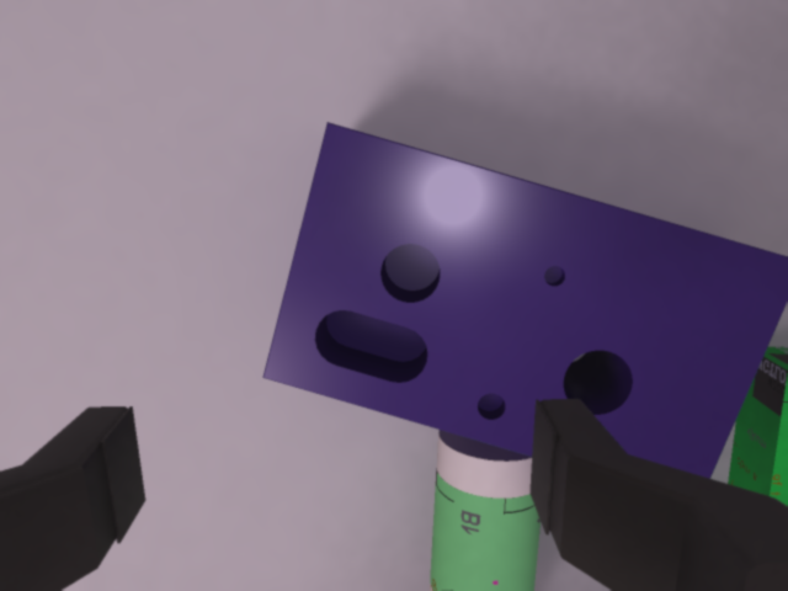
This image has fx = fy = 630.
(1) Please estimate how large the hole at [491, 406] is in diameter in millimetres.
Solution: 10
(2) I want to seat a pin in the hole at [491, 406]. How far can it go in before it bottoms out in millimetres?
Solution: 8
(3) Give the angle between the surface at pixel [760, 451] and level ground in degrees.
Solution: 90
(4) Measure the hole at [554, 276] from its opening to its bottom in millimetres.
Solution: 6
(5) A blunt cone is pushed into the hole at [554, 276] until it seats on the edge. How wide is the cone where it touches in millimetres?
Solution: 7
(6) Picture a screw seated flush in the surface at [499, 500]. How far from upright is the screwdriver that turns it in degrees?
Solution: 5
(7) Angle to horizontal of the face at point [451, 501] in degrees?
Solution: 47
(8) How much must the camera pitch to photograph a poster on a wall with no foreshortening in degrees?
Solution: 78
